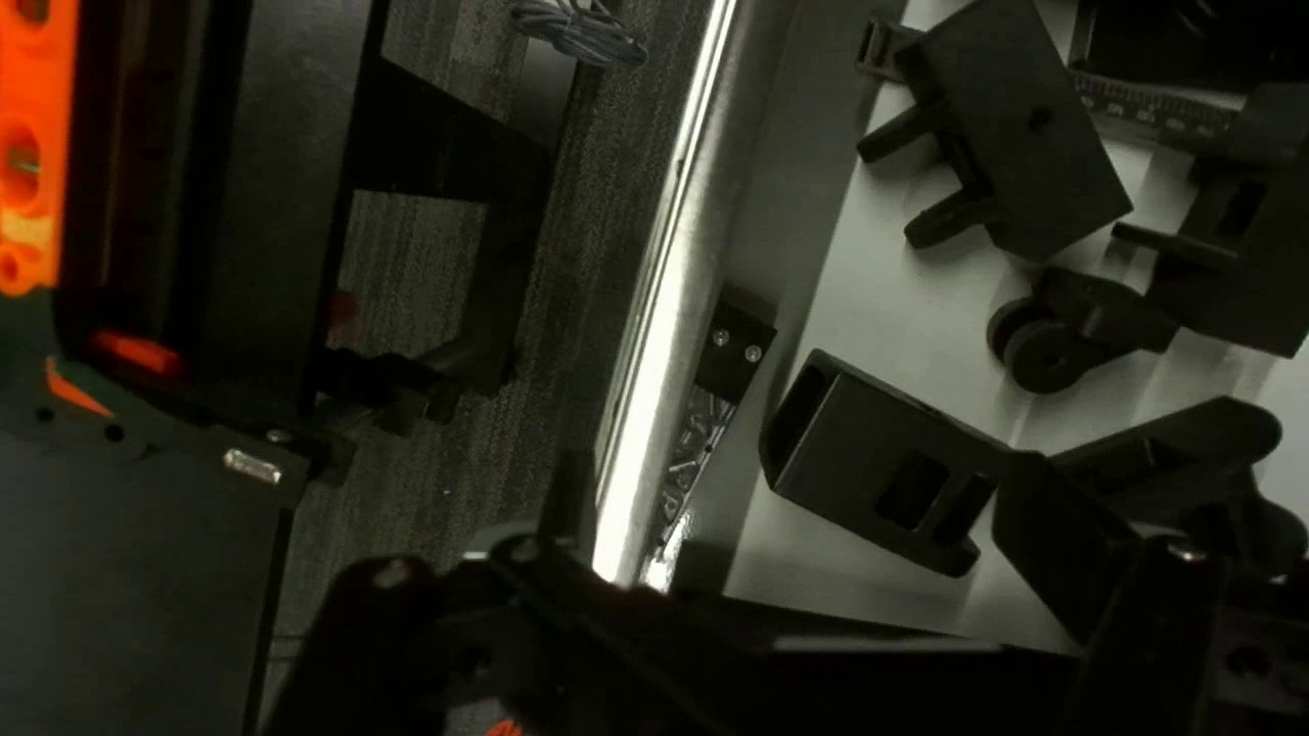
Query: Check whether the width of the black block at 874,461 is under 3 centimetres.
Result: no
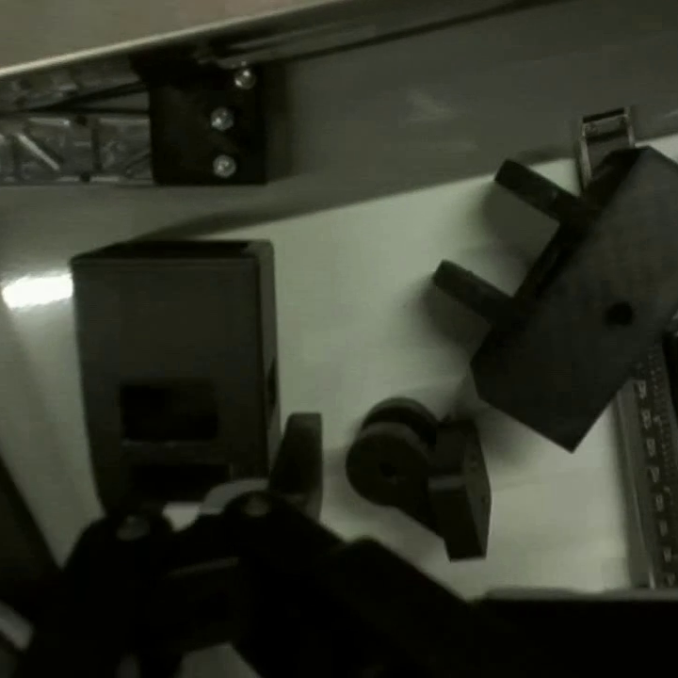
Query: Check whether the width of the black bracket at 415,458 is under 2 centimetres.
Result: no
